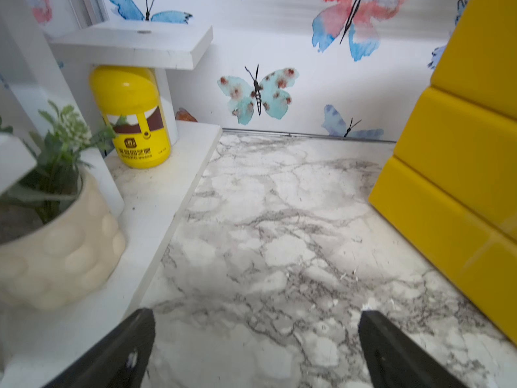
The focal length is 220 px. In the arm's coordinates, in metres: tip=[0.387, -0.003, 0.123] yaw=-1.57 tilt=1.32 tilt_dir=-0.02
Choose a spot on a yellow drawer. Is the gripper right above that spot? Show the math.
Yellow drawer: at (493, 263)
Going straight down, the gripper lands at: (249, 384)
Error right in the picture ≈ 0.213 m
Error up in the picture ≈ 0.069 m
Picture right, in the arm's axes = (cos(yaw), sin(yaw)) = (cos(-1.57), sin(-1.57)) = (0.001, -1.000)
Picture up, in the arm's axes = (-sin(yaw), cos(yaw)) = (1.000, 0.001)
Move = error right × picture right + error up × picture up = 0.213 × (0.001, -1.000) + 0.069 × (1.000, 0.001) = (0.069, -0.213) m
Goal = tip + move = (0.387, -0.003) + (0.069, -0.213) = (0.456, -0.216) m
Length of the move = √(0.069² + (-0.213)²) = 0.224 m
Lined up (within 0.02 m)? 0.224 ≥ 0.02, so no
